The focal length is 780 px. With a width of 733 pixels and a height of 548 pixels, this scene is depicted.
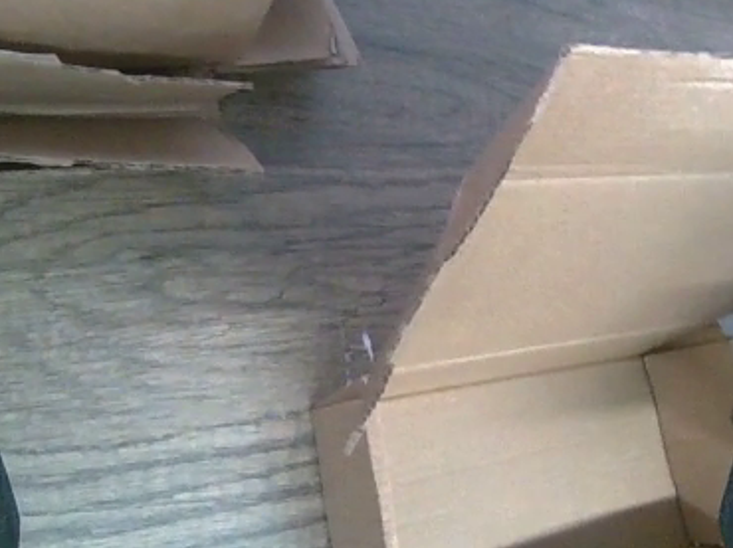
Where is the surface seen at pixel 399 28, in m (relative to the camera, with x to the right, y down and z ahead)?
(0.016, -0.119, 0.369)

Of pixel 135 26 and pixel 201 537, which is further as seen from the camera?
pixel 201 537

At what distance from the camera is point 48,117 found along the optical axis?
25.1cm

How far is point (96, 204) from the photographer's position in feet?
0.948

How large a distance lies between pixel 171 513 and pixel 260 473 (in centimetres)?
3.4

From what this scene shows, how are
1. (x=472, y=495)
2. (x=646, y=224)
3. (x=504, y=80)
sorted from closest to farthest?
(x=646, y=224), (x=472, y=495), (x=504, y=80)

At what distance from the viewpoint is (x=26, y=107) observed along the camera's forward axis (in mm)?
238

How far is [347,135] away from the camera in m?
0.343

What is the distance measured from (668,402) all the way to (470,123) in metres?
0.162

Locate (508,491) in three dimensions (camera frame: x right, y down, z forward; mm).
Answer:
(60, 91, 336)

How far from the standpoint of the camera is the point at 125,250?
29.0cm

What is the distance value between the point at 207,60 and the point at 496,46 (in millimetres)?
172

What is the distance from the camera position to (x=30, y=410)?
265 millimetres

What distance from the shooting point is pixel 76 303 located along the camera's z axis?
0.279m

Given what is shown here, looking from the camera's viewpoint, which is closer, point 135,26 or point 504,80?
point 135,26

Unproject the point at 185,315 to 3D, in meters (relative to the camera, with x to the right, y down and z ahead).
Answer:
(-0.068, 0.015, 0.294)

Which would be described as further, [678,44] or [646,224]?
[678,44]

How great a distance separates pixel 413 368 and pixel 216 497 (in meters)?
0.084

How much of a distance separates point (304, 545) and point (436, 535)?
56 millimetres

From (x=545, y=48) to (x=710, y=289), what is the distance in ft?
0.549

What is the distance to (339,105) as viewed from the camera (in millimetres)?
345

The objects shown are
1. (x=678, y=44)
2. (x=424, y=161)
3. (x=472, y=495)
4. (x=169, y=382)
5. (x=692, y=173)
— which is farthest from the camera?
(x=678, y=44)

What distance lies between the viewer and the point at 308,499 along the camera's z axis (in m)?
0.299
